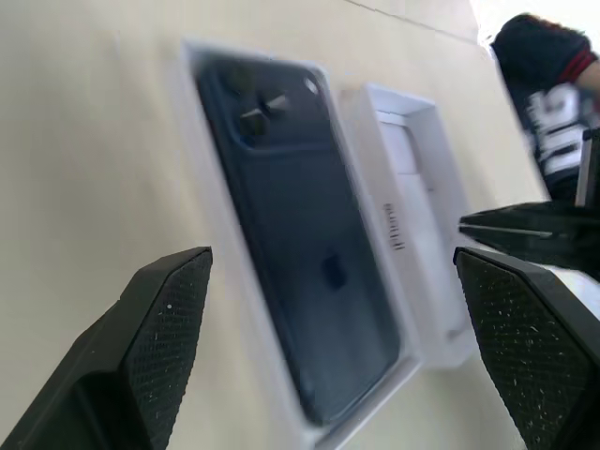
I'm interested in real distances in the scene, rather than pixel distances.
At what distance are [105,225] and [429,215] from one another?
24.5cm

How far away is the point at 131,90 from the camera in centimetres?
15.8

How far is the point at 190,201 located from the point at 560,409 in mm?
142

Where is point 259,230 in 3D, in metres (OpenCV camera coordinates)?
(-0.015, 0.001, 0.140)

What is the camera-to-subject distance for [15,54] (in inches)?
5.19

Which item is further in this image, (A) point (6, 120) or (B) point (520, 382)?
(A) point (6, 120)

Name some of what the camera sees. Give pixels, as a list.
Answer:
- lid (413, 199)

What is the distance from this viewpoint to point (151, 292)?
0.226 ft

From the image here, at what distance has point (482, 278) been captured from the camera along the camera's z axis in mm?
88

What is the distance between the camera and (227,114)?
0.477 ft

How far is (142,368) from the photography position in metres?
0.061

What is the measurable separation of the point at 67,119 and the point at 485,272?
0.150m

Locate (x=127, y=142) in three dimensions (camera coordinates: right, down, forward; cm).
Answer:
(-7.1, -3.5, 15.0)

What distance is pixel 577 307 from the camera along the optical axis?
65 mm

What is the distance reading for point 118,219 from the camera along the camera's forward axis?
140 millimetres

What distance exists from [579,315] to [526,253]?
13.8 centimetres

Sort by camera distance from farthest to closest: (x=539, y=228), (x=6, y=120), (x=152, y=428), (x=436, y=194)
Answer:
1. (x=436, y=194)
2. (x=539, y=228)
3. (x=6, y=120)
4. (x=152, y=428)

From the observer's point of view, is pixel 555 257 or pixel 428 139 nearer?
pixel 555 257
